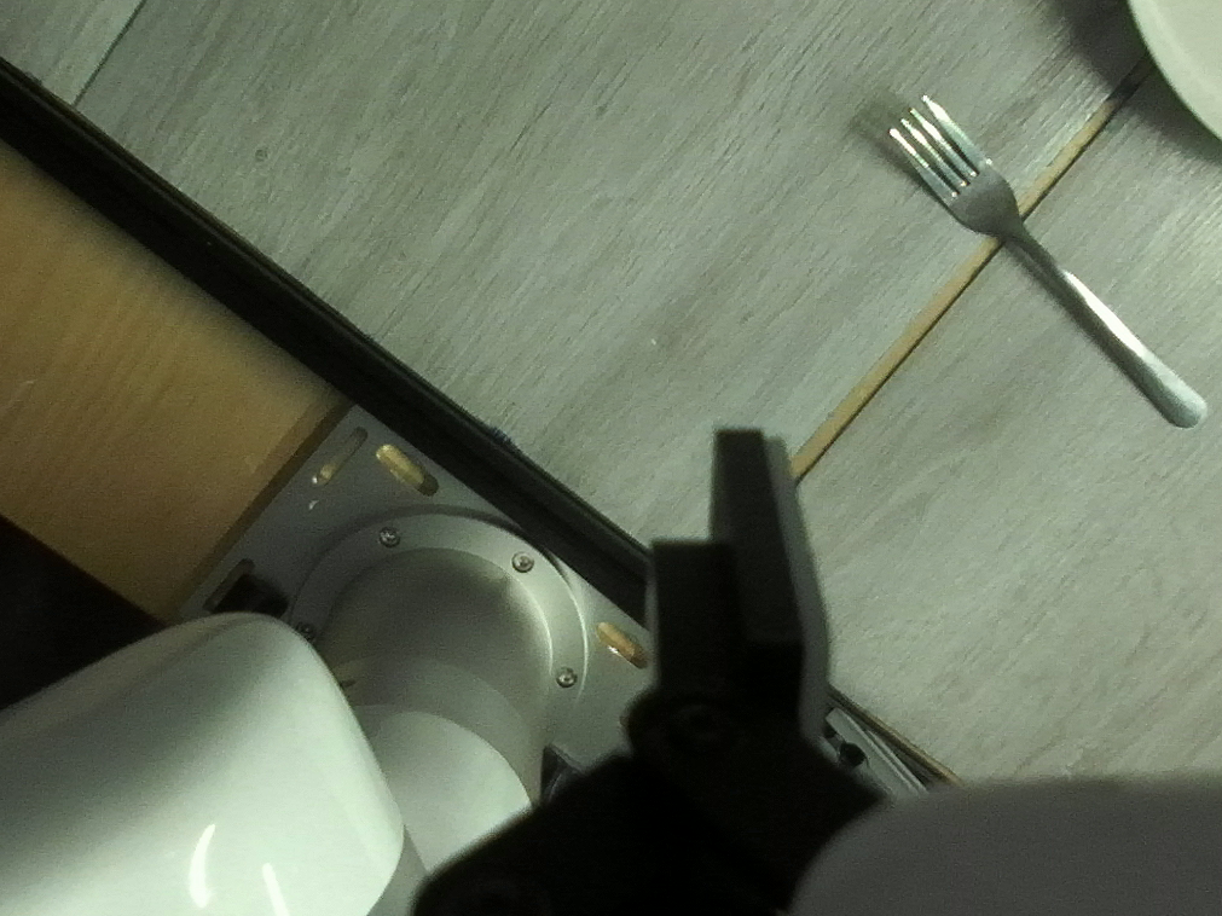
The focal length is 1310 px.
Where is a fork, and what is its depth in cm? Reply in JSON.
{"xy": [951, 163], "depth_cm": 51.1}
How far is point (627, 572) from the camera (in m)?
0.557
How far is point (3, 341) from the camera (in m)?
0.524
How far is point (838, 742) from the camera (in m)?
0.547
